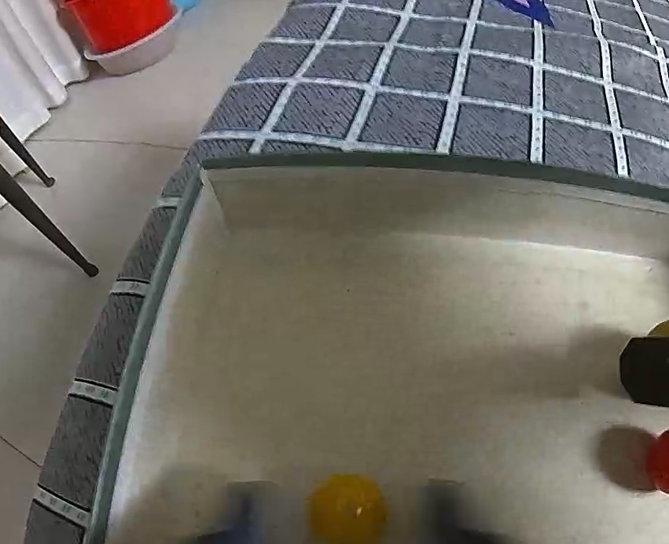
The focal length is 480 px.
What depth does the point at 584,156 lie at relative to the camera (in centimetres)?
18.8

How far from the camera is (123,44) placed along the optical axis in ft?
4.170

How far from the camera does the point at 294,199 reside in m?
0.167

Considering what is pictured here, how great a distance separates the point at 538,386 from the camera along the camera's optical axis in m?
0.134

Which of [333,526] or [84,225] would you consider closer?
[333,526]

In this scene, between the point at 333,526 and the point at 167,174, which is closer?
the point at 333,526

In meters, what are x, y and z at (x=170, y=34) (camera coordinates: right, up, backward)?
(-0.500, 0.762, -1.333)

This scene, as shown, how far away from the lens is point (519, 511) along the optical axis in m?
0.114

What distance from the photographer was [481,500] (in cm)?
11.8

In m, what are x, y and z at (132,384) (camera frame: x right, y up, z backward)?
(-0.055, -0.029, -0.121)

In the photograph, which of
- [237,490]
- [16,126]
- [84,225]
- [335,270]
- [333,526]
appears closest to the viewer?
[333,526]

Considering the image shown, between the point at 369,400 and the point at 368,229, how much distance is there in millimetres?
63

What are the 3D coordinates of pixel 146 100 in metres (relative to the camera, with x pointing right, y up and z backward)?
(-0.519, 0.502, -1.239)

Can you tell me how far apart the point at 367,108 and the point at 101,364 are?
0.158 m

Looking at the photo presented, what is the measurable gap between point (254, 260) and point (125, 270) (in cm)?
5.7

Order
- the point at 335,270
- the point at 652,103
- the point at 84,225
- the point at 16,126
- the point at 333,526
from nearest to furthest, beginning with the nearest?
the point at 333,526 < the point at 335,270 < the point at 652,103 < the point at 84,225 < the point at 16,126

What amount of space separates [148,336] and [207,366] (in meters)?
0.029

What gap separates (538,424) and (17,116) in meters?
1.585

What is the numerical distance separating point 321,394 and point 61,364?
2.819 ft

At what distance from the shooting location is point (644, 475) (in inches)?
4.45

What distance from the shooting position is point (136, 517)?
0.381 feet

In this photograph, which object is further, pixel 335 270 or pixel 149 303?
pixel 335 270

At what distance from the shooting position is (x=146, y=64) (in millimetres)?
1340
